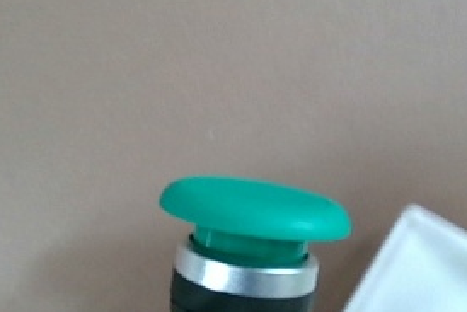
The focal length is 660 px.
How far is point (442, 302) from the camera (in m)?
0.24
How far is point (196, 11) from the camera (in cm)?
31.3
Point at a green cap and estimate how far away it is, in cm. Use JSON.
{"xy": [254, 224], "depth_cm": 12.8}
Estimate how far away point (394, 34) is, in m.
0.30
